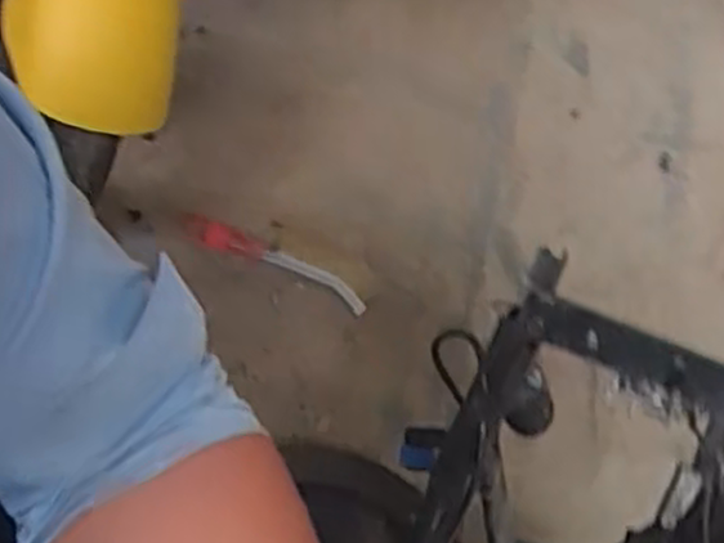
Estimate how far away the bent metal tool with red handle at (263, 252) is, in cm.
112.2
